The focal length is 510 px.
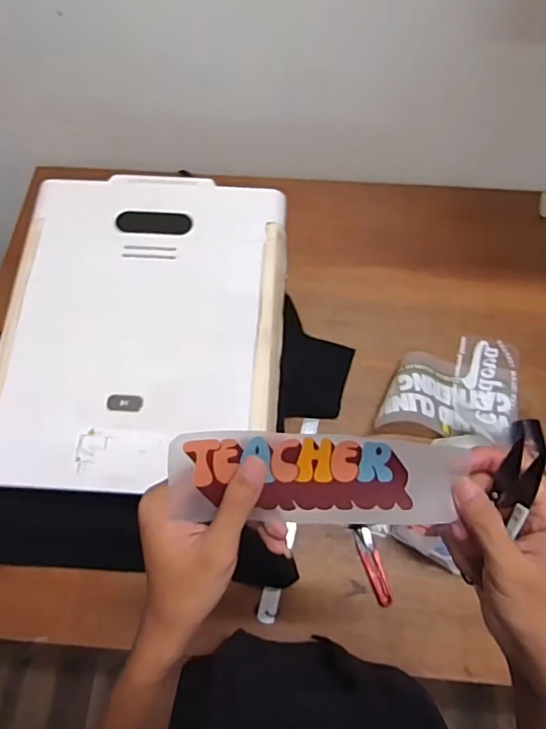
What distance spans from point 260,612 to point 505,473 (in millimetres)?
529

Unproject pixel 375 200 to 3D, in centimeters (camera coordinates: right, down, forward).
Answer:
(21.9, -35.1, 112.8)

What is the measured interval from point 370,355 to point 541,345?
306 mm

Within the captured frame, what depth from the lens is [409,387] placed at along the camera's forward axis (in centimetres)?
84.5

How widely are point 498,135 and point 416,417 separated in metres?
0.64

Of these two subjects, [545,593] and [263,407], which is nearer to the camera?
[545,593]

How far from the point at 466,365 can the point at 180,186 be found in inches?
22.77

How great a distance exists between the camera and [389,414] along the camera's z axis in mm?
817

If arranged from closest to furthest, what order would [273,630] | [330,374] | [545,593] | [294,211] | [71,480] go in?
[545,593] < [71,480] < [273,630] < [330,374] < [294,211]

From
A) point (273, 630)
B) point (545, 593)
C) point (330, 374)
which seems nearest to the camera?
point (545, 593)

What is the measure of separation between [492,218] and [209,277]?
0.63m

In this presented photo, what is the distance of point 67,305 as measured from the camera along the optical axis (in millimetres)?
742

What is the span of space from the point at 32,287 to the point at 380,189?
2.478ft

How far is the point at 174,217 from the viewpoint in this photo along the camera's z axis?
2.668 ft

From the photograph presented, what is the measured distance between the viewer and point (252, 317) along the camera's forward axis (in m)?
0.75

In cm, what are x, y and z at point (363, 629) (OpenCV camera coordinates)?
(13.0, 38.5, 73.1)

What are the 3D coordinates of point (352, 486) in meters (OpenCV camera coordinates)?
(0.050, 0.079, 0.326)

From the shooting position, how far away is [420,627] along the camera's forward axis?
73.9 centimetres

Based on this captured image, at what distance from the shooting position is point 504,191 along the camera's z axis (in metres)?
1.13

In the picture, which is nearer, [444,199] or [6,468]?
[6,468]

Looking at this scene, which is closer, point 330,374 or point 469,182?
point 330,374

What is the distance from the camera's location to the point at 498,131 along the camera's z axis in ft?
3.51

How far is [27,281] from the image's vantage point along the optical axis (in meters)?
0.76
